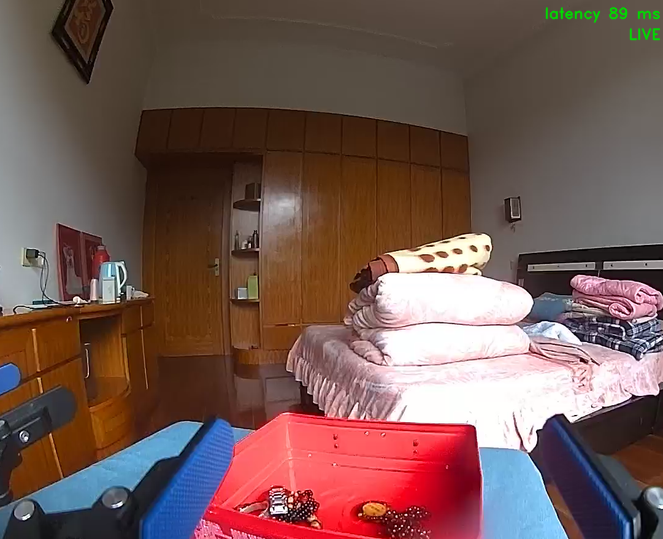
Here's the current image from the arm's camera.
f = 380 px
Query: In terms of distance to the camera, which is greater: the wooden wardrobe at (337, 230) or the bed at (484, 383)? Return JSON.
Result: {"estimate": "wooden wardrobe"}
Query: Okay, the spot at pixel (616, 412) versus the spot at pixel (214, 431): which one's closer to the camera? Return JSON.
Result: {"estimate": "spot at pixel (214, 431)"}
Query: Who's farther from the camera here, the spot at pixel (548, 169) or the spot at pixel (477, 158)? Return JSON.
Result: {"estimate": "spot at pixel (477, 158)"}
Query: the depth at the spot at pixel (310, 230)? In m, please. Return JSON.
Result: {"estimate_m": 3.65}
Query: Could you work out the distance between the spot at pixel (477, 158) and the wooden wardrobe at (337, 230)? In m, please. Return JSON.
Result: {"estimate_m": 1.80}
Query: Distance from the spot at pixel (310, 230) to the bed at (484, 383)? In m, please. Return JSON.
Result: {"estimate_m": 2.79}
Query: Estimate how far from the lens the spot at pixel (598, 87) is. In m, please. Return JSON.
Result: {"estimate_m": 2.21}
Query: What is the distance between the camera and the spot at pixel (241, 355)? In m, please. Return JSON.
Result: {"estimate_m": 3.54}
